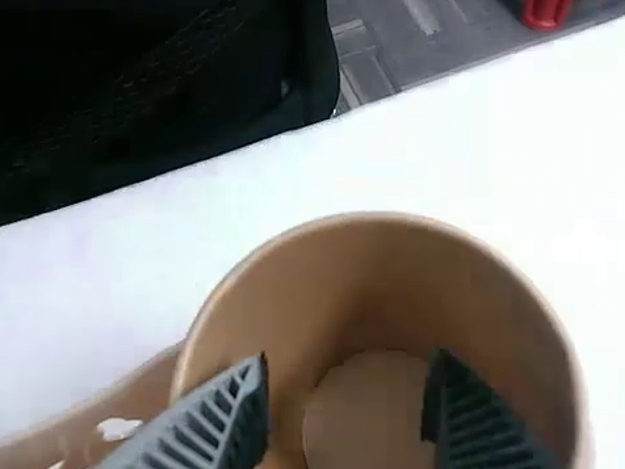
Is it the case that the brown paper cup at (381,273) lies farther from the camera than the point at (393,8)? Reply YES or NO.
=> NO
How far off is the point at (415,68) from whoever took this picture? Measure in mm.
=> Its depth is about 1263 millimetres.
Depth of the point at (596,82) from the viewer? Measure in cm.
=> Maybe 37.0 centimetres.
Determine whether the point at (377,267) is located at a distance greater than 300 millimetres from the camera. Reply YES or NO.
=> NO
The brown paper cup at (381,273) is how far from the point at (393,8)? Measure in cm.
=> roughly 130.6 centimetres
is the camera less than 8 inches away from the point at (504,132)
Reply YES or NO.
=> NO
